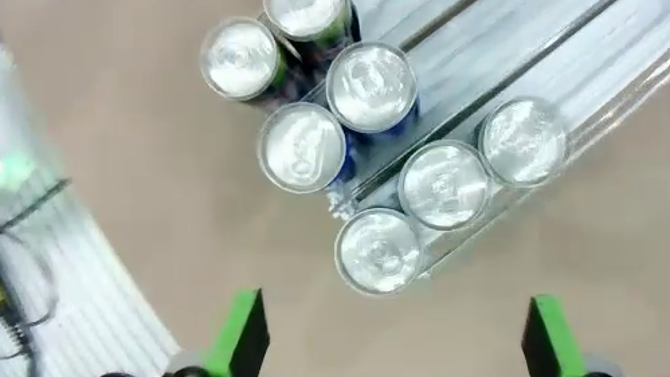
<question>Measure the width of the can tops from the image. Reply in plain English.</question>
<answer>Probably around 5.2 cm.</answer>
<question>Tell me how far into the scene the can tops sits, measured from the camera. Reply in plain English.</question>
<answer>That's 27.0 cm.</answer>
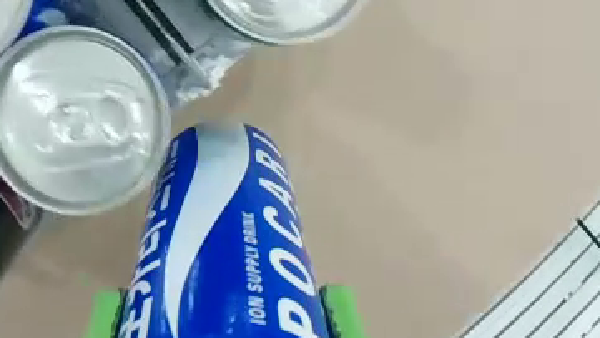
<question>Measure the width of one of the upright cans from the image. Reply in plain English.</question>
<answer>Probably around 5.1 cm.</answer>
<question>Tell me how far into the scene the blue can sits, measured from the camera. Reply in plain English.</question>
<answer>That's 12.0 cm.</answer>
